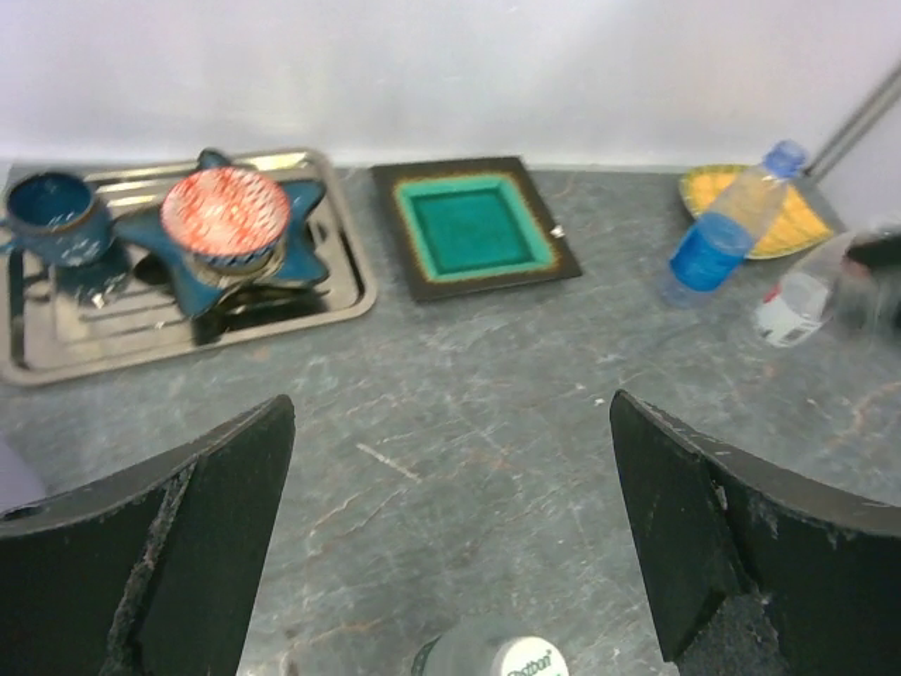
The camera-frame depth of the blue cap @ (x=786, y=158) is 51 centimeters.
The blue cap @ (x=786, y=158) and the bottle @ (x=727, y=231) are 9 centimeters apart.
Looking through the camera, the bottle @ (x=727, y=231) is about 57 centimeters away.
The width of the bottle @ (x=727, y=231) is 6 centimeters.
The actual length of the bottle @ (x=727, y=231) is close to 22 centimeters.
